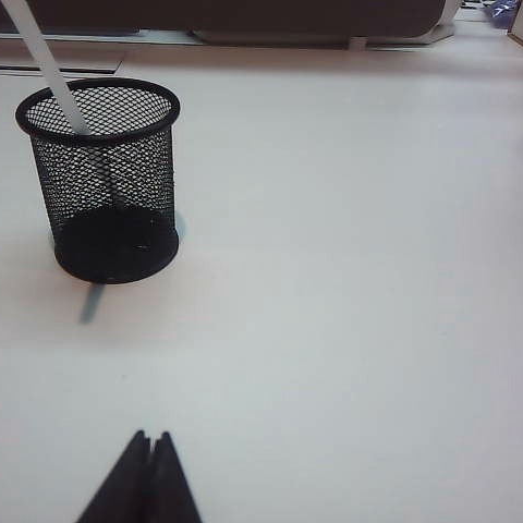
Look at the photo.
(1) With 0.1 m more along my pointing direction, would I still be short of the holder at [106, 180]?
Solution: Yes.
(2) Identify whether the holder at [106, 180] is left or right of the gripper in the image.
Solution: left
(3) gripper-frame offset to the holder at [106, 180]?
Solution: 0.047 m to the left, 0.024 m down, 0.193 m forward.
